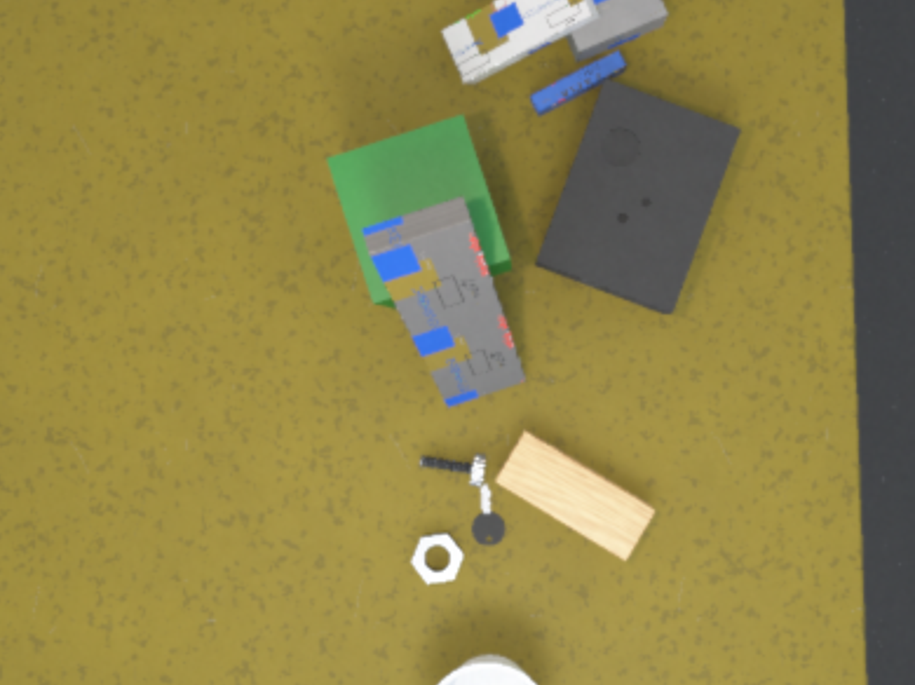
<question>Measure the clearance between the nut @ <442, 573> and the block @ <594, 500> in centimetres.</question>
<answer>5.3cm.</answer>
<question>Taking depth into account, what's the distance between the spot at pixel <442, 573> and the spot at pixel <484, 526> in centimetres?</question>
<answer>4.6cm.</answer>
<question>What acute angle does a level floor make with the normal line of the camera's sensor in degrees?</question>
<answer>87°.</answer>
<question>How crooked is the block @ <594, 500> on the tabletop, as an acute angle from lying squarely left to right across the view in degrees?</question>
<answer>31°.</answer>
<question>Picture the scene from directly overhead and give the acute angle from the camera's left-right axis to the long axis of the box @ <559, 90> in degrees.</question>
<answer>28°.</answer>
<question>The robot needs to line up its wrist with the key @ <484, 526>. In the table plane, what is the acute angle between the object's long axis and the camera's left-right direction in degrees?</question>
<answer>65°.</answer>
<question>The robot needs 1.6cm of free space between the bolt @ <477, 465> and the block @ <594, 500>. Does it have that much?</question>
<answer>No.</answer>
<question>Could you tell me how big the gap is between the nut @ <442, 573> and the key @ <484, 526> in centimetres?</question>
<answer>1.2cm.</answer>
